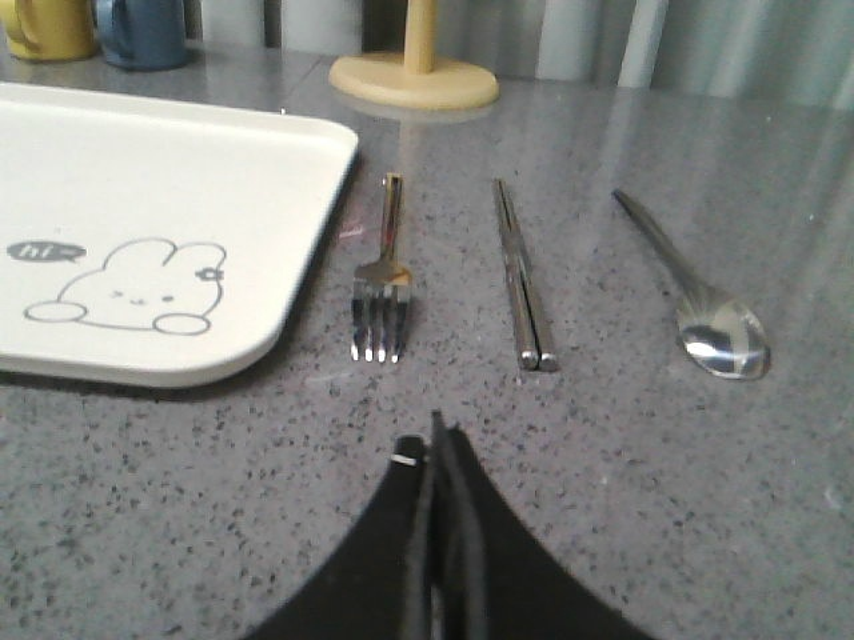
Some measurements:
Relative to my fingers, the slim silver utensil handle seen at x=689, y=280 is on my right.
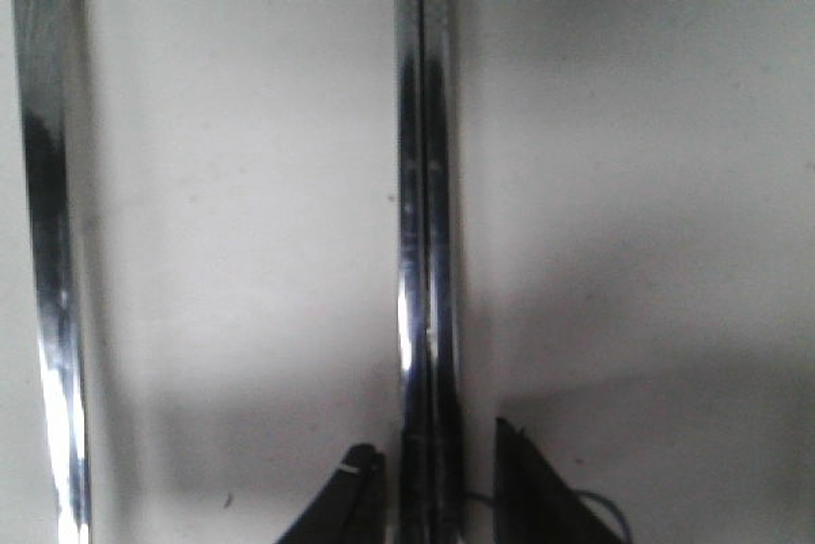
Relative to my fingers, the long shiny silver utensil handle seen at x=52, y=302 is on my left.
